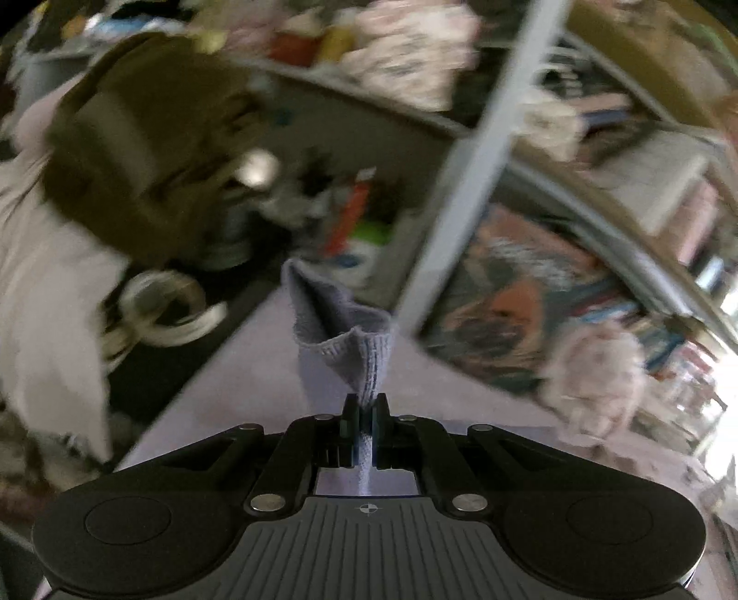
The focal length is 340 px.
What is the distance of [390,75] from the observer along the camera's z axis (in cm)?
34.3

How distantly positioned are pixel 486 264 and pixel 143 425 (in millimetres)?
431

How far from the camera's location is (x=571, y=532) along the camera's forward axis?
4.5 cm

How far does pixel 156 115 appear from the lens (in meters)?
0.225

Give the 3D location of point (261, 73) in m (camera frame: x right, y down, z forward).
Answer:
(-0.196, -0.441, 0.481)

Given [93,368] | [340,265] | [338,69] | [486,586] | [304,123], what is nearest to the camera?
[486,586]

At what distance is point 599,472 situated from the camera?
6.1cm

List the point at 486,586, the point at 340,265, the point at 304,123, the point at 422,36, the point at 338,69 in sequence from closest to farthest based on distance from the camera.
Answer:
the point at 486,586 < the point at 422,36 < the point at 338,69 < the point at 340,265 < the point at 304,123

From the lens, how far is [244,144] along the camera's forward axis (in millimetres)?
355

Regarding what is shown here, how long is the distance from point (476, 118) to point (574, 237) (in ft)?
0.824

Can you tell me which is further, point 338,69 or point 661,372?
point 661,372

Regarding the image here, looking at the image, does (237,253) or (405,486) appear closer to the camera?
(405,486)

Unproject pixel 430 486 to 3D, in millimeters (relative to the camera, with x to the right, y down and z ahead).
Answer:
(13, 37, 69)

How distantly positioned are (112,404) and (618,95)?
74.6 cm

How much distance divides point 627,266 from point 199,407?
61.6 cm

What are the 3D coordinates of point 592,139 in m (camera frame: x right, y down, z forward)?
(0.356, -0.287, 0.411)

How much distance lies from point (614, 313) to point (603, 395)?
19.1cm

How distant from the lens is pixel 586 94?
0.361m

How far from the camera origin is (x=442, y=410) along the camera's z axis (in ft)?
1.257

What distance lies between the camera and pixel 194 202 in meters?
0.292

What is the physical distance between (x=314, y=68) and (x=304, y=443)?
0.523 m

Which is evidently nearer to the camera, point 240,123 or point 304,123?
point 240,123

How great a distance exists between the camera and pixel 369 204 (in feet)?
2.039
